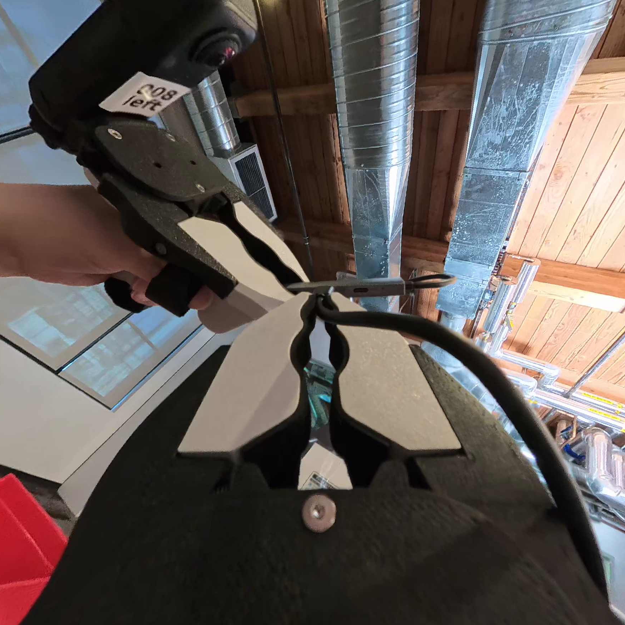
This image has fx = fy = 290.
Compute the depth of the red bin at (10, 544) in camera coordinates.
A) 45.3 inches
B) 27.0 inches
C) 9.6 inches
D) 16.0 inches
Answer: D)
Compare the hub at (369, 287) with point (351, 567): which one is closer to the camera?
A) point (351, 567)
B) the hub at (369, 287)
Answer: A)
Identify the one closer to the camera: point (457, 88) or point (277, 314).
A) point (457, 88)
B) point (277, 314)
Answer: B)
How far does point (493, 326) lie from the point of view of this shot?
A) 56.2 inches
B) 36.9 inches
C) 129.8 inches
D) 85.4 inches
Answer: D)
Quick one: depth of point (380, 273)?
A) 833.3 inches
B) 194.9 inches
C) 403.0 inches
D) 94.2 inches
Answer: D)
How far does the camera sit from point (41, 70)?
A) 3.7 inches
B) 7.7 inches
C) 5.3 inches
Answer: C)
